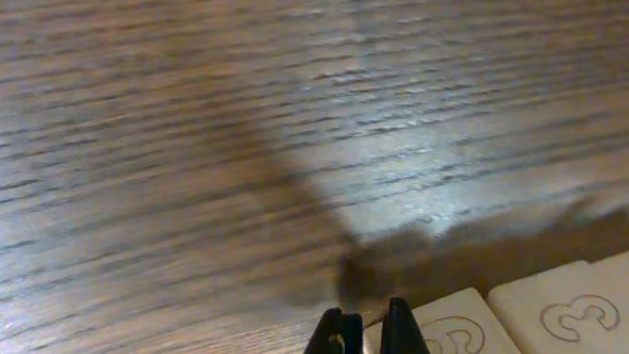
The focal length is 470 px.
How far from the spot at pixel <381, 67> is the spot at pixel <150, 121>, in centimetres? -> Roughly 3.5 centimetres.
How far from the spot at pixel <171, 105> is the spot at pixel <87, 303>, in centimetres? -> Roughly 4.0 centimetres.
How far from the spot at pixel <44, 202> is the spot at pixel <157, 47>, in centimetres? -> Roughly 2.9 centimetres.
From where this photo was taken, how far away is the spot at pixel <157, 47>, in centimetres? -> Roughly 6.3 centimetres.
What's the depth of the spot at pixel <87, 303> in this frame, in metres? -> Roughly 0.084 metres.
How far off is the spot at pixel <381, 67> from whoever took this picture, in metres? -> Roughly 0.072 metres.
